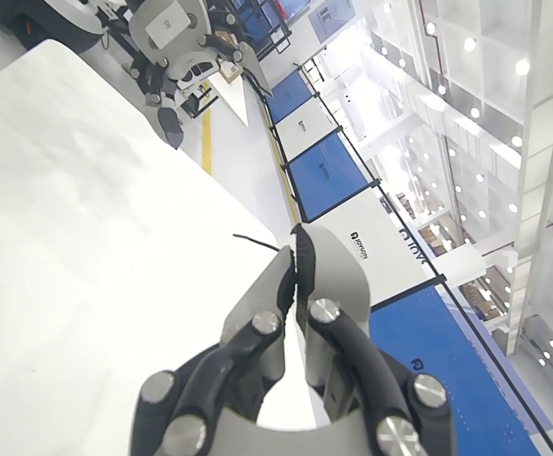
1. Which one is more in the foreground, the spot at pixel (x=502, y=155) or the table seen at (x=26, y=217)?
the table seen at (x=26, y=217)
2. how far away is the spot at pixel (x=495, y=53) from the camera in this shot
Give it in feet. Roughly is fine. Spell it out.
thirteen feet
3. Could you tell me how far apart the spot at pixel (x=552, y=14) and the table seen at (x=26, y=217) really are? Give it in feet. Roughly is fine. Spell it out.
fifteen feet
